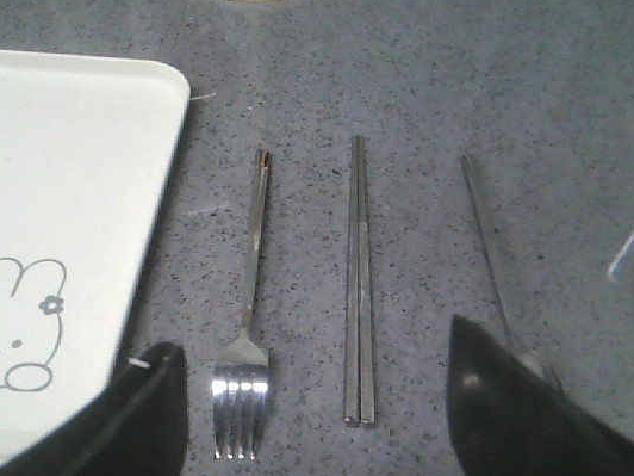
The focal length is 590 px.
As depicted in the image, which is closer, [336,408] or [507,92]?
[336,408]

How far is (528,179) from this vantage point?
0.36 metres

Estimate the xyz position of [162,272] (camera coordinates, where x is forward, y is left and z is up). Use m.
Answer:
(0.307, 0.081, -0.018)

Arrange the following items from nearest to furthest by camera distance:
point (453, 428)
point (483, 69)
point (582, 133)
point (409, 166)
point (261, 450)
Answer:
point (453, 428) < point (261, 450) < point (409, 166) < point (582, 133) < point (483, 69)

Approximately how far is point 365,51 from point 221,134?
0.451 ft

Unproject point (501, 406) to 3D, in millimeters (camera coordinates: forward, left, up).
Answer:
(91, -28, -26)

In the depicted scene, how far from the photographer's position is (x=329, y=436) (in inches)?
10.24

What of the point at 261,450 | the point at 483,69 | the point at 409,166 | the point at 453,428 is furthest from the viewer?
the point at 483,69

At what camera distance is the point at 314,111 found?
0.39m

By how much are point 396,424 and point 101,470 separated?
20.6cm

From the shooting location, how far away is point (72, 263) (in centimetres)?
30.6

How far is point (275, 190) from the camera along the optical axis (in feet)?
1.14

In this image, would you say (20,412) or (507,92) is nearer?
(20,412)

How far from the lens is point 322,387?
0.896 feet

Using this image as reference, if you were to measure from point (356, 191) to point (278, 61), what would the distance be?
0.14m

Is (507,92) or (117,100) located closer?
(117,100)

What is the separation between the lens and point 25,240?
314 millimetres

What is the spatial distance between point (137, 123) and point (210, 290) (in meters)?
0.14

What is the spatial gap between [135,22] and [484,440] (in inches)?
17.07

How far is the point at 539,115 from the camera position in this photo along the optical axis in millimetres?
400

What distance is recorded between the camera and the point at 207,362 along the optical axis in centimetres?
27.8

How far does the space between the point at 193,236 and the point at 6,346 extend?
103 millimetres

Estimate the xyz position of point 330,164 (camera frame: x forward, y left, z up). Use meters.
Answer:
(0.362, -0.009, 0.046)
